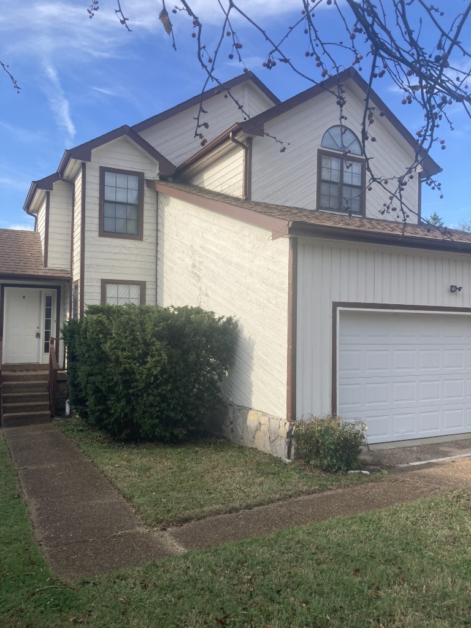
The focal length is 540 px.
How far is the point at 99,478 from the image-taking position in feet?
24.2

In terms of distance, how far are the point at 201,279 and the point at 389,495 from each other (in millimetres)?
6026

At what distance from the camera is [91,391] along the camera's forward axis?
9.66 metres

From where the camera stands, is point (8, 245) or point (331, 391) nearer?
point (331, 391)

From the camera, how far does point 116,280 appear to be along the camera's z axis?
13.1 meters

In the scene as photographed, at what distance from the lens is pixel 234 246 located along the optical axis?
9805 mm

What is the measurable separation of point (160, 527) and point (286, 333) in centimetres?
373

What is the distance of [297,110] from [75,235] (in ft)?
20.3

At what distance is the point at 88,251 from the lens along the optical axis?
12.7 metres

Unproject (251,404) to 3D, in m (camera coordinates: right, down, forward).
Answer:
(0.26, 1.53, 9.13)

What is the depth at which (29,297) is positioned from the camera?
14.5m

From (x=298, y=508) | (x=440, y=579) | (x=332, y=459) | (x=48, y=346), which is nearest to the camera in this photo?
(x=440, y=579)

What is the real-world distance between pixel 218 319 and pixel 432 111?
20.9ft

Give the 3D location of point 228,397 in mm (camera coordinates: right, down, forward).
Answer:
(-129, 1534, 9906)

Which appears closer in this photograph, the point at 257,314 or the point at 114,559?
the point at 114,559

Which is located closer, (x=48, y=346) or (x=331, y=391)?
(x=331, y=391)

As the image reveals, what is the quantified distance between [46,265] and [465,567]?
488 inches

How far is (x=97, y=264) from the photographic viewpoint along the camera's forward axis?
12844mm

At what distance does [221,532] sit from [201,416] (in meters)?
4.25

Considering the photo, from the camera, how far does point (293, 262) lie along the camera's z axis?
321 inches

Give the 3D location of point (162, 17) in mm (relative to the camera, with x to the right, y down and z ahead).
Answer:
(-470, -1919, 3498)

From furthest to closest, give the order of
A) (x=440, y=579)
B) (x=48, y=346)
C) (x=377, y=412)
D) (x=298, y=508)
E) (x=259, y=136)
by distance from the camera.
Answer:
1. (x=48, y=346)
2. (x=259, y=136)
3. (x=377, y=412)
4. (x=298, y=508)
5. (x=440, y=579)

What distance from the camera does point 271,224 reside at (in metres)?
8.42
